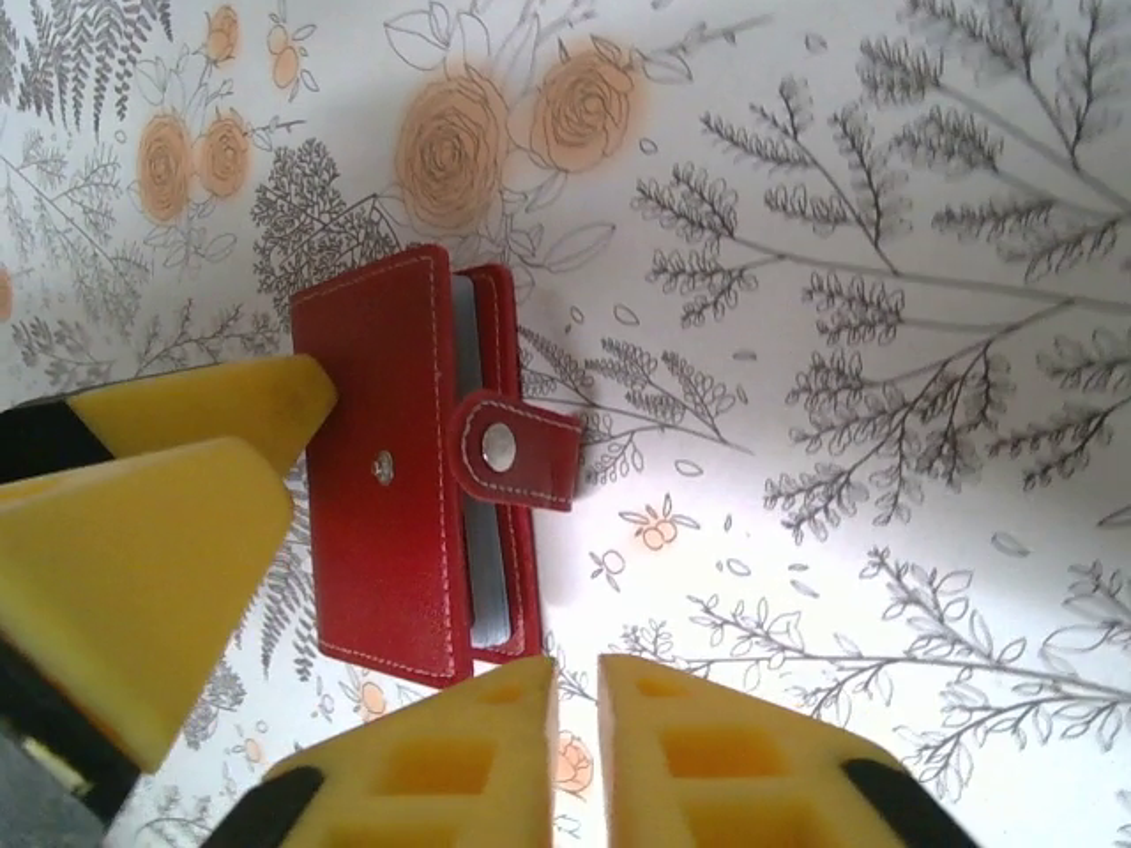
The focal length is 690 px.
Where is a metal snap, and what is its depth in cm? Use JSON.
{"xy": [500, 449], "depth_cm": 14.7}
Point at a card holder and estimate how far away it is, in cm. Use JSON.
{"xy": [407, 460], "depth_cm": 16.5}
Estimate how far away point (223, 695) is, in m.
0.269
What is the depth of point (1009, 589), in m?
0.120
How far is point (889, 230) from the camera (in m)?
0.125
